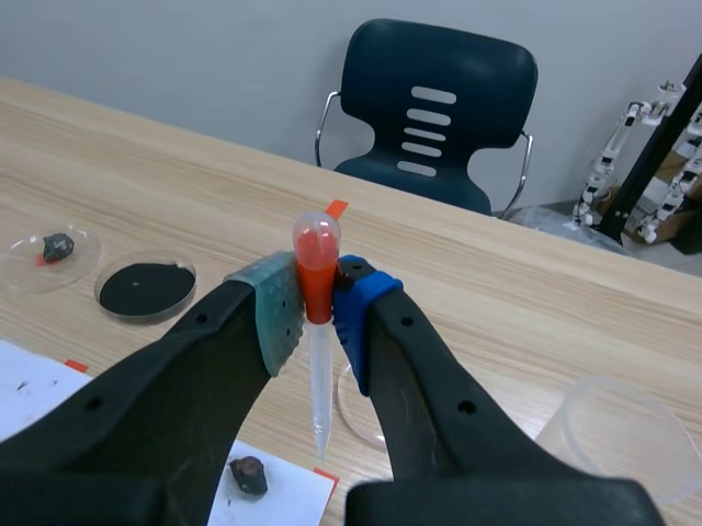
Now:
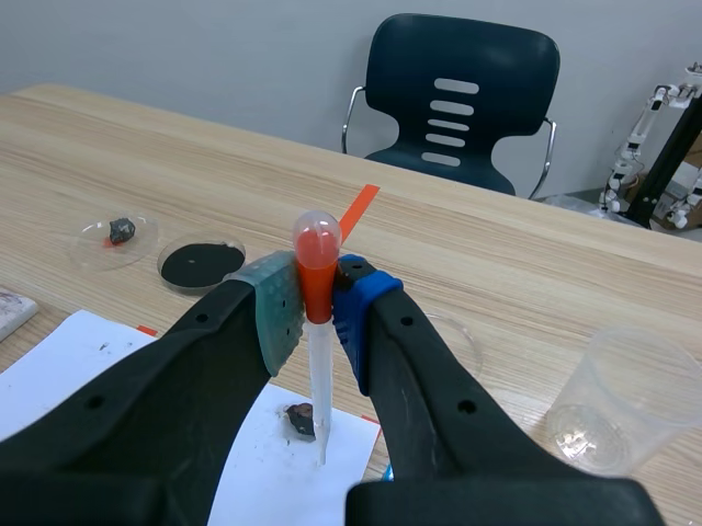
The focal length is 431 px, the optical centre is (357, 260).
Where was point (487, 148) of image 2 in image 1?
[463, 159]
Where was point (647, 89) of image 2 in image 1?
[621, 105]
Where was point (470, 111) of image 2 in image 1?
[446, 121]
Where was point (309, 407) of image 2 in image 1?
[254, 461]
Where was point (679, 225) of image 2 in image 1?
[648, 239]
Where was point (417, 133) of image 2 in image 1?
[393, 141]
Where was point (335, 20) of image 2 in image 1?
[310, 22]
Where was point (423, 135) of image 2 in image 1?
[399, 143]
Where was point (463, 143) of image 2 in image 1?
[439, 152]
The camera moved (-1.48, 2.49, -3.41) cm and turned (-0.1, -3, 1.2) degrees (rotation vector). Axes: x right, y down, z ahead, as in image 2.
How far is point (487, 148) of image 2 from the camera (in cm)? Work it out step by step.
In image 1: (463, 159)
Lens distortion: small
Corrected for the turn = (463, 159) rotated by (0.1, 3, -1.2) degrees = (485, 154)
Shift in y = 154 - 148 = 6 px, too small to triangulate
Depth ≈ 116.0 cm
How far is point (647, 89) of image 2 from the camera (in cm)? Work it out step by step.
In image 1: (621, 105)
Lens distortion: small
Corrected for the turn = (621, 105) rotated by (0.1, 3, -1.2) degrees = (650, 93)
Shift in y = 93 - 89 = 4 px, too small to triangulate
Depth ≈ 152.0 cm
